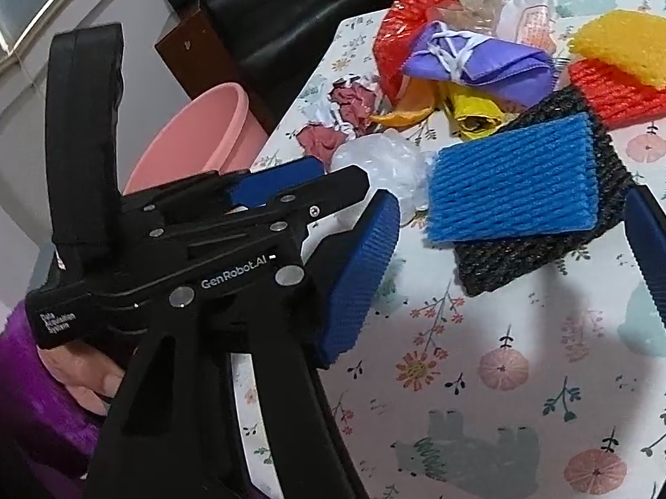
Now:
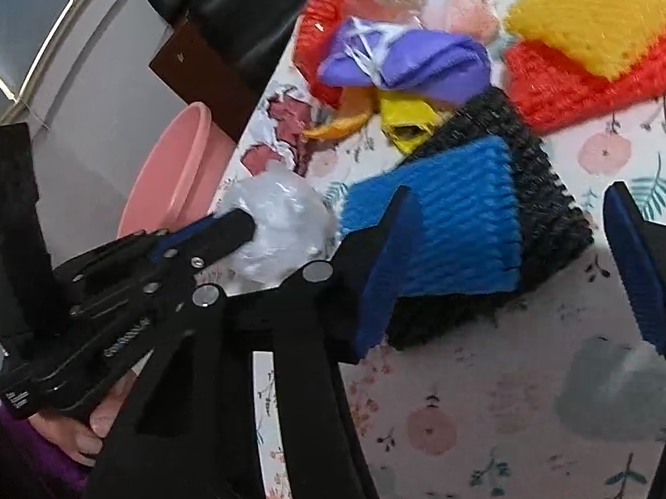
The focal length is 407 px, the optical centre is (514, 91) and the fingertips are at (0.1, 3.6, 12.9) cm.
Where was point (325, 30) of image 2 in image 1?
[408, 29]
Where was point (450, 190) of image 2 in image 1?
[546, 150]
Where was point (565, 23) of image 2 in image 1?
[623, 48]
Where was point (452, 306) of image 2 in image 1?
[530, 251]
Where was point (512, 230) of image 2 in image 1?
[593, 185]
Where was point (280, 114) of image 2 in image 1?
[345, 99]
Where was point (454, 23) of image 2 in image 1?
[523, 40]
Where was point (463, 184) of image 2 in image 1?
[558, 145]
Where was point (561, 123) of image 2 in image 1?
[615, 122]
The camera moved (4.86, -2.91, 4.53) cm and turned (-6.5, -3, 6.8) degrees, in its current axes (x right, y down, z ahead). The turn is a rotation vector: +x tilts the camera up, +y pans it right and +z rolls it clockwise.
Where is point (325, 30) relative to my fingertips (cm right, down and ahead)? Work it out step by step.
In image 1: (408, 29)
Lens distortion: too large to triangulate
Depth ≈ 22.1 cm
Right of the camera ≈ -11.2 cm
Down from the camera ≈ -3.6 cm
Offset = (right, down, depth) - fingertips = (-11.2, -3.6, 22.1) - (0.1, 3.6, 12.9) = (-11.3, -7.2, 9.2) cm
Is that point where the fingertips would close? no
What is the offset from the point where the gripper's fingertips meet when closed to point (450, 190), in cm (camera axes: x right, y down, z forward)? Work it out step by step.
In image 1: (546, 150)
Lens distortion: small
Without the rotation = (546, 150) rotated by (6.5, 3, -6.8) degrees = (571, 98)
Shift in x = 571 - 450 = 121 px
Pixels from centre = 571 - 514 = 57 px
Depth = (focal length × move right - pixels from centre × move ahead) / shift = (407 × 4.86 - 57 × 4.53) / 121 = (1978.02 - 258.21) / 121 = 1719.81 / 121 = 14.2 cm
Right of the camera ≈ -2.3 cm
Down from the camera ≈ 3.6 cm
Offset = (right, down, depth) - fingertips = (-2.3, 3.6, 14.2) - (0.1, 3.6, 12.9) = (-2.4, 0.0, 1.3) cm
Is that point where the fingertips would close? maybe
